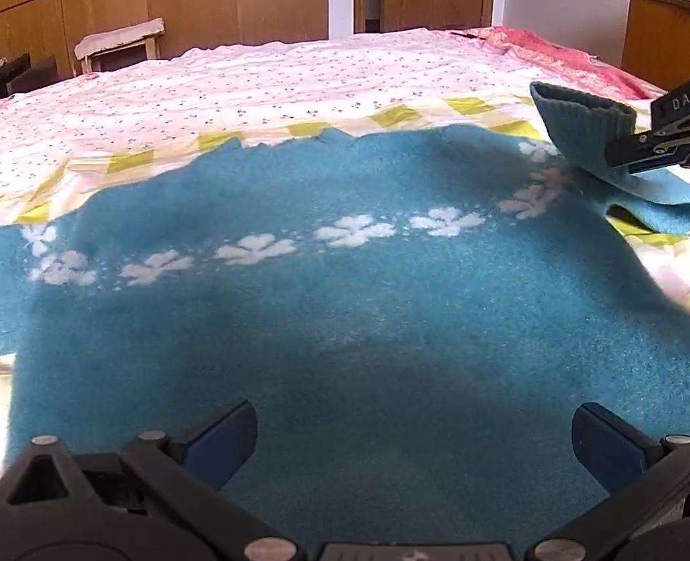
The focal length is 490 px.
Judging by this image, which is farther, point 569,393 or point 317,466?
point 569,393

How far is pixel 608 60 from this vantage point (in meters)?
1.987

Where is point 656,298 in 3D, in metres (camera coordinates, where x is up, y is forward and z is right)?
(-0.011, 0.276, 0.202)

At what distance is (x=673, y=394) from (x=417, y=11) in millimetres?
2883

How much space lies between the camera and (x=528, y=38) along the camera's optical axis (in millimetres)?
1189

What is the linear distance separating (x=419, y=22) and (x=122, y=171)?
263.1cm

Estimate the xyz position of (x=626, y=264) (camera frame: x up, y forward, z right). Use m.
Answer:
(0.012, 0.301, 0.193)

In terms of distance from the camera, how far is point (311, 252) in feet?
1.109

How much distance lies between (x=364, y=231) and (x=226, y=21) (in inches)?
81.63

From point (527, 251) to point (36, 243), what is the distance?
0.396 metres

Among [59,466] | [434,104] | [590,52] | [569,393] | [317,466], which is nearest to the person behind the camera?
[59,466]

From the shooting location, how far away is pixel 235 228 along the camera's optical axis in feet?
1.212

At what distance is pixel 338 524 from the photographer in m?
0.180

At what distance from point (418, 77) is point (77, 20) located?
1889 millimetres

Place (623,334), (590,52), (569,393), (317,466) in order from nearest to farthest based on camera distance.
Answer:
(317,466), (569,393), (623,334), (590,52)

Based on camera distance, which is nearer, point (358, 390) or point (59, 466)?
point (59, 466)

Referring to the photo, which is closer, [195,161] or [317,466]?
[317,466]

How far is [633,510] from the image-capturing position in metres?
0.061

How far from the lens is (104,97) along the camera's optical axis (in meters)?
0.840

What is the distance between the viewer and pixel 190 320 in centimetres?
28.2

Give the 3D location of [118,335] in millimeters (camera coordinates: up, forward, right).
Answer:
(-31, 269, -135)

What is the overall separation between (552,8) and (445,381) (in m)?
2.813

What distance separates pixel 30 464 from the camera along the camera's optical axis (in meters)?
0.079
